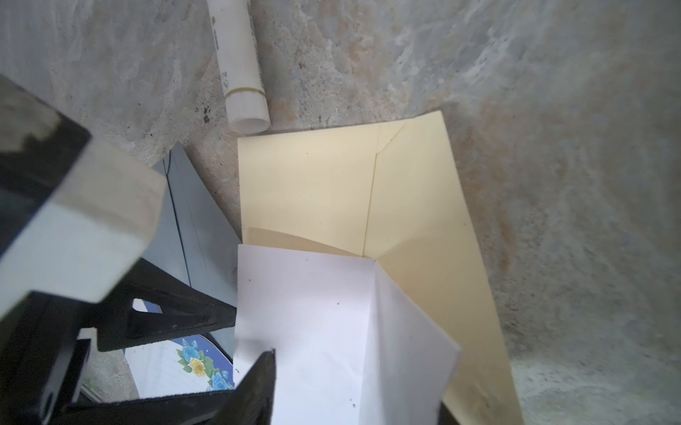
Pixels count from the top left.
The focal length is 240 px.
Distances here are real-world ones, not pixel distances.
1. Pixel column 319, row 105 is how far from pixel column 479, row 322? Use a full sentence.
The estimated distance from pixel column 319, row 105 to pixel column 479, row 322 is 13.8 centimetres.
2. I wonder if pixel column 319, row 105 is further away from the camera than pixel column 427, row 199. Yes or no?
yes
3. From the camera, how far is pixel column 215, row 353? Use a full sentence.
In camera coordinates, pixel column 215, row 353 has a depth of 20.5 centimetres.
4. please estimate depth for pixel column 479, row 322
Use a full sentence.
From the lens, pixel column 479, row 322 is about 11.4 centimetres away.
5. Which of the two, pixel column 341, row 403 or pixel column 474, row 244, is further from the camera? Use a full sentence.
When pixel column 341, row 403 and pixel column 474, row 244 are compared by camera distance, the farther is pixel column 341, row 403.
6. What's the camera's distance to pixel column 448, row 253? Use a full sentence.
The depth of pixel column 448, row 253 is 11.8 centimetres.
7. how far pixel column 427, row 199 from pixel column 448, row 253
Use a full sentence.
Pixel column 427, row 199 and pixel column 448, row 253 sit about 2.7 centimetres from each other.
